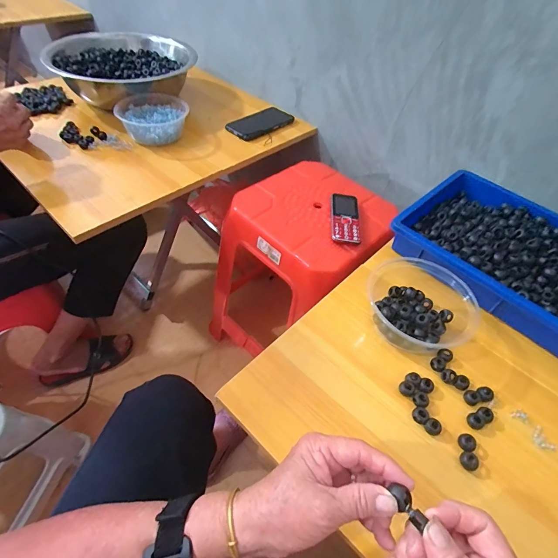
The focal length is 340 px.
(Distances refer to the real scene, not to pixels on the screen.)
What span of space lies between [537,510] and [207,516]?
0.33 meters

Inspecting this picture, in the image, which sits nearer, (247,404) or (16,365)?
(247,404)

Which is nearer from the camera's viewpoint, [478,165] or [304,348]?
[304,348]

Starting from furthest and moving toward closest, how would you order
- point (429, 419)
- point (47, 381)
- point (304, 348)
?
point (47, 381)
point (304, 348)
point (429, 419)

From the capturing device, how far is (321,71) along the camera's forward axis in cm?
75.2

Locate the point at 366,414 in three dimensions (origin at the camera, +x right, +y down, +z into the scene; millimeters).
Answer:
(100, 155, 389)

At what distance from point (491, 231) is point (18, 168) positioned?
88.2 cm

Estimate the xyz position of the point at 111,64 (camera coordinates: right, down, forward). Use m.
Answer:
(-0.419, -0.538, 0.852)

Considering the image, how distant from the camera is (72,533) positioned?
0.820 feet

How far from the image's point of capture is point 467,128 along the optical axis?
0.61 metres

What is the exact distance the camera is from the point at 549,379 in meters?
0.43

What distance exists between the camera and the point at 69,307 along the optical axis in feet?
2.59

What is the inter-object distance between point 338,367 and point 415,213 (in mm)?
332

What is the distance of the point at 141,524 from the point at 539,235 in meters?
0.63

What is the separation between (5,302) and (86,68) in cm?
58.7

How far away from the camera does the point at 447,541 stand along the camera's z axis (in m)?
0.21

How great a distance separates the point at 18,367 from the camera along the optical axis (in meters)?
0.88

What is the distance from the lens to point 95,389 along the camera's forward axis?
0.89m

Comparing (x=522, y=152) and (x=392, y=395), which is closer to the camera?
(x=392, y=395)

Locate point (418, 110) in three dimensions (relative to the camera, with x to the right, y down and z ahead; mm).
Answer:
(267, -323, 652)

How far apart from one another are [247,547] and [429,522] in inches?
4.87

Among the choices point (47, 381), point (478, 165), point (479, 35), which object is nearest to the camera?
point (479, 35)

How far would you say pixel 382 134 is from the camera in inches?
28.58
